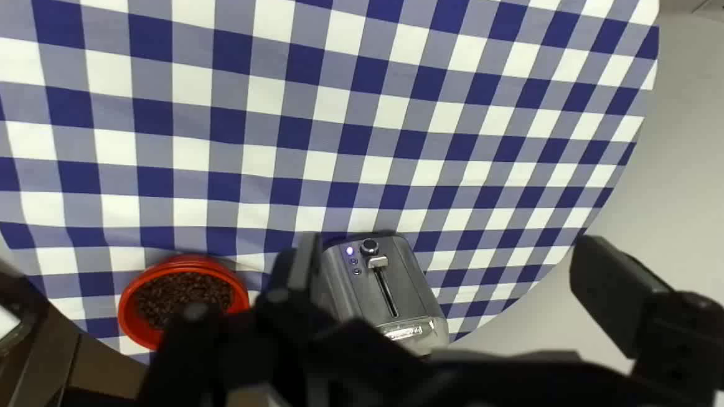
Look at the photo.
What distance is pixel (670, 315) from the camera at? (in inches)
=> The depth is 4.3 in.
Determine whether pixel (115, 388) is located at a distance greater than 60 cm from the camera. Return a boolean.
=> True
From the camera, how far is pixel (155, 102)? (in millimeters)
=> Its depth is about 496 mm.
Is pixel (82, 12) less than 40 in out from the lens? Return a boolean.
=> True
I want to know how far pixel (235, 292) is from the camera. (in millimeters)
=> Roughly 639 mm.
